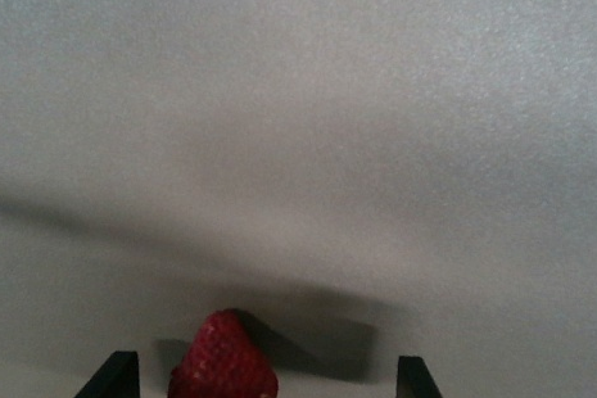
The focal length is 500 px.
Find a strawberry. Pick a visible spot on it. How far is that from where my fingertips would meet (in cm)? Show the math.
Where the fingertips would meet: pixel (268, 388), depth ≈ 16.4 cm
Strawberry: pixel (222, 393), depth ≈ 13.6 cm
Ahead = object depth - fingertip depth = 13.6 - 16.4 = -2.8 cm
Right of the fingertips ≈ -1.1 cm
Down from the fingertips ≈ -0.9 cm
Total distance = √(ahead² + right² + down²) = √((-2.8)² + (-1.1)² + (-0.9)²) = 3.1 cm
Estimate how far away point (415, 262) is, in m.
0.146
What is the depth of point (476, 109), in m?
0.133
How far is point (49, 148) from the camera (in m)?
0.136
